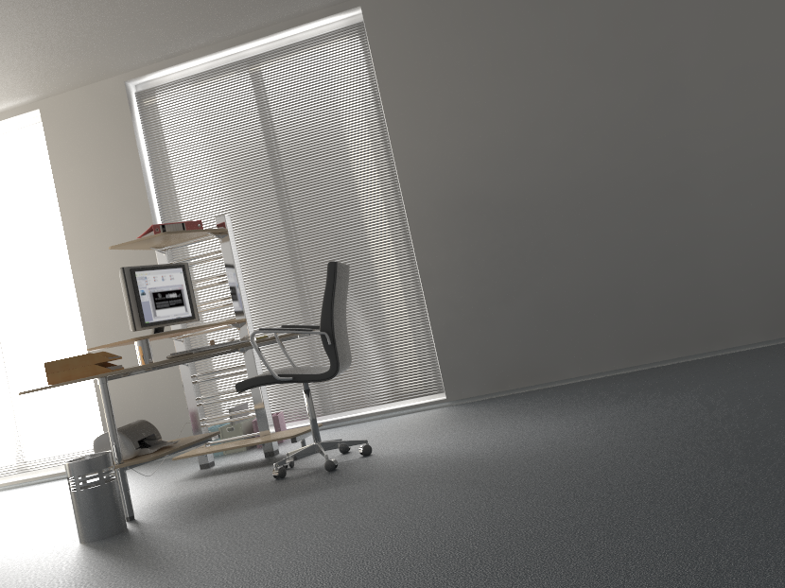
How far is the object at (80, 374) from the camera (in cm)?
427.2
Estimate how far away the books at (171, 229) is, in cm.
522.6
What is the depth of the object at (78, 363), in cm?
427.5
